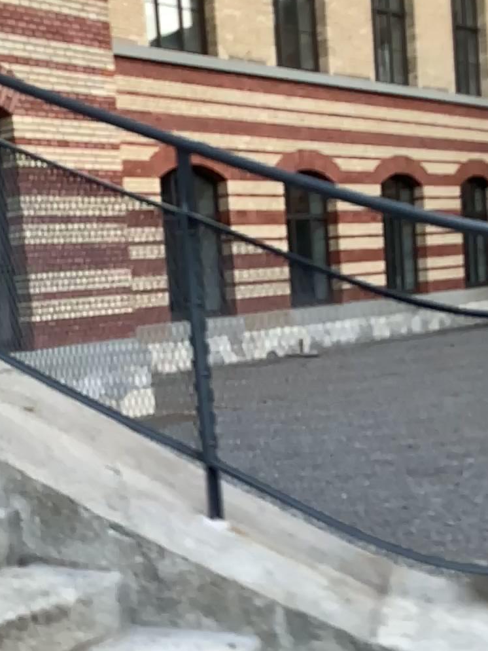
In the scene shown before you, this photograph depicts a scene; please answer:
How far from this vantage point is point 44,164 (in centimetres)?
286

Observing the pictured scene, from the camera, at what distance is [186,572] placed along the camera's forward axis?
2.42 m

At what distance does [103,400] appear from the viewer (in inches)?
112

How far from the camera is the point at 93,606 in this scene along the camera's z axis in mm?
2368

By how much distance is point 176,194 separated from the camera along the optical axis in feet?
8.83

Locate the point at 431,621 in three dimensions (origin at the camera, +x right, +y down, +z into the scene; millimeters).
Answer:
(441, 695, 2441)

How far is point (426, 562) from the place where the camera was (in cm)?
267

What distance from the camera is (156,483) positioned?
2.77m

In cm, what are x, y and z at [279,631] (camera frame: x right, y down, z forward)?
(8, 70, 234)

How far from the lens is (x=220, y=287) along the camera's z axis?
2.66m

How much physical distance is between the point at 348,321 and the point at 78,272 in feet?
2.51

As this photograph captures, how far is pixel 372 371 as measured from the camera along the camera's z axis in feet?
8.52

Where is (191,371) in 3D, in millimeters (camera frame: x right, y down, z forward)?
(-138, 119, 2696)
